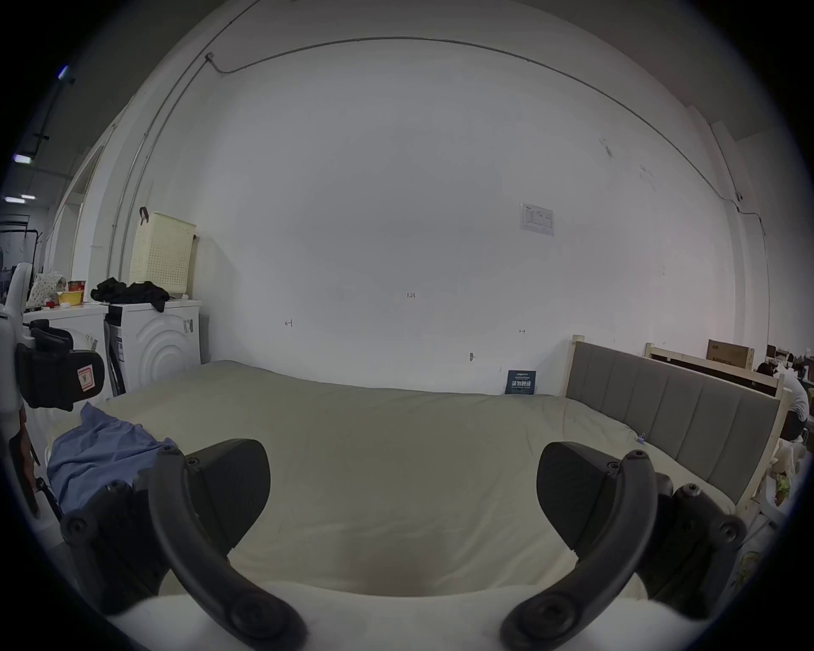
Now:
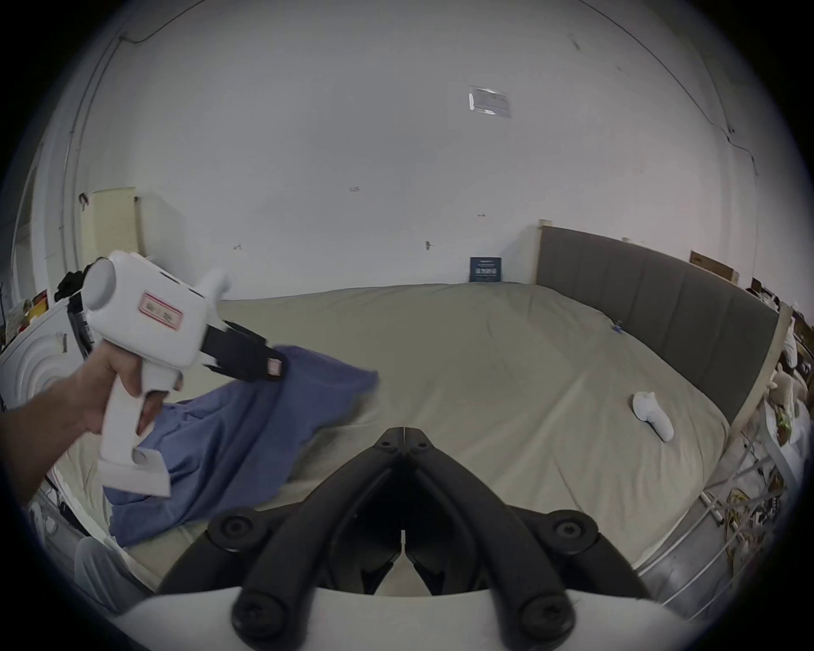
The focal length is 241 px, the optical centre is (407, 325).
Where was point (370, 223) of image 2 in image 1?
[421, 329]
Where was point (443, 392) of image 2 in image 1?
[497, 506]
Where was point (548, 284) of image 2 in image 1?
[577, 397]
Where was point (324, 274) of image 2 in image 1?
[369, 370]
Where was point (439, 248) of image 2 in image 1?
[480, 360]
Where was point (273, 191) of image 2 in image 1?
[333, 280]
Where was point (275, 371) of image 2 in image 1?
moved
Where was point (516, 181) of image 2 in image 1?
[555, 298]
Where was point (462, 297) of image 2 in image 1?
[501, 409]
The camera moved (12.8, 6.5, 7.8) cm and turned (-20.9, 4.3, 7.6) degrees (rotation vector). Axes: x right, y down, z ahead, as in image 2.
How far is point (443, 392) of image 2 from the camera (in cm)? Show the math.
Same point in image 1: (497, 506)
Lens distortion: too large to triangulate
Estimated depth ≈ 44.7 cm
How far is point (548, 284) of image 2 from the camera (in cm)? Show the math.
Same point in image 1: (577, 397)
Lens distortion: too large to triangulate
Estimated depth ≈ 101.5 cm
